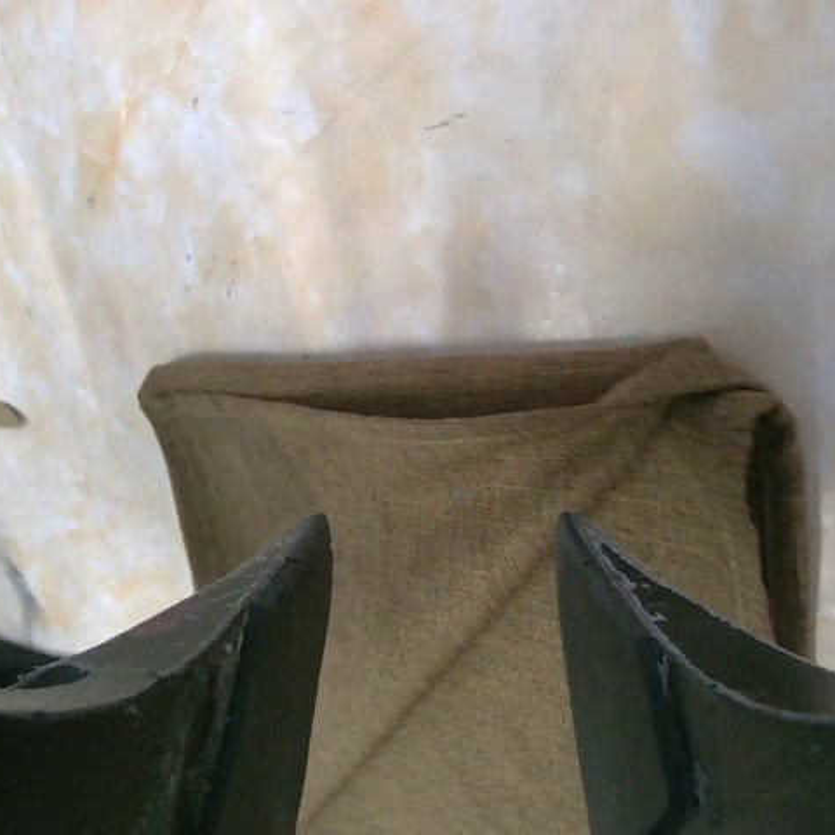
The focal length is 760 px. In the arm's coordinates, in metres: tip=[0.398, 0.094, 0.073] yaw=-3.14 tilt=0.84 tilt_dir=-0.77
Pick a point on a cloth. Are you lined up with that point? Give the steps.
Cloth: pixel (444, 451)
Where the gripper would land if lowered vertically: (567, 458)
Gap right in the image ≈ -0.040 m
Gap up in the image ≈ -0.007 m
Image right, in the arm's axes = (cos(yaw), sin(yaw)) = (cos(-3.14), sin(-3.14)) = (-1.000, -0.002)
Image up, in the arm's axes = (-sin(yaw), cos(yaw)) = (0.002, -1.000)
Move = gap right × image right + gap up × image up = -0.040 × (-1.000, -0.002) + (-0.007) × (0.002, -1.000) = (0.040, 0.007) m
Target = tip + move = (0.398, 0.094) + (0.040, 0.007) = (0.438, 0.101) m
Length of the move = √(0.040² + 0.007²) = 0.041 m
Lined up (within 0.02 m)? 0.041 ≥ 0.02, so no
